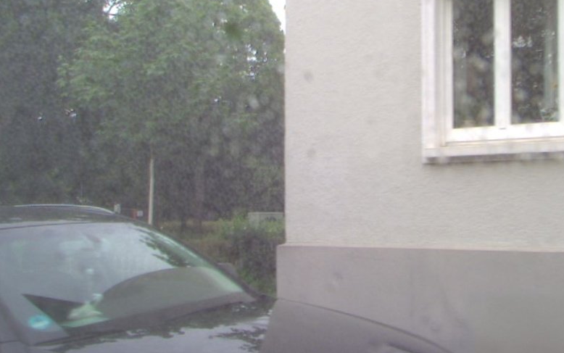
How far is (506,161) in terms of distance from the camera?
5.63 m

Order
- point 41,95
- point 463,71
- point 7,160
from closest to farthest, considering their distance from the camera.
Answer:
point 463,71 < point 41,95 < point 7,160

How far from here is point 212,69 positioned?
15327mm

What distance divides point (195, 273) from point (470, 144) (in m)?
3.13

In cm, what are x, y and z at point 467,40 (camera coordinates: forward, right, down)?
(642, 169, -117)

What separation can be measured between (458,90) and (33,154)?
25.9m

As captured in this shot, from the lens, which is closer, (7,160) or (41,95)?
(41,95)

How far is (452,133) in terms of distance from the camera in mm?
6127

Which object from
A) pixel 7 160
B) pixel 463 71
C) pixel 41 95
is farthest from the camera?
pixel 7 160

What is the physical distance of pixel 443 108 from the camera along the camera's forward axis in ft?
20.1

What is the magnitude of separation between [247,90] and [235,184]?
11826mm

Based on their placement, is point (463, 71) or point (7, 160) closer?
point (463, 71)

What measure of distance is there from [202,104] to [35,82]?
39.0 ft

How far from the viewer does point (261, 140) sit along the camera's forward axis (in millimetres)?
38586

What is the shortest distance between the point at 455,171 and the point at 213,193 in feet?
124

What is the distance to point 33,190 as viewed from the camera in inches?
1237

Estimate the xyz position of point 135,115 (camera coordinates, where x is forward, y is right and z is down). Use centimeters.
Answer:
(1506, -302, -120)

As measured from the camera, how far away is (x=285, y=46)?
6784 millimetres

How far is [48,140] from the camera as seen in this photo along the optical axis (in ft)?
102

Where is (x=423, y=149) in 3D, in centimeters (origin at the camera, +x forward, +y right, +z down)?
(600, 121, -22)

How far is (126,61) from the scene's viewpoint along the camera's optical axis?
15.0 m

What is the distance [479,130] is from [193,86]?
29.5ft
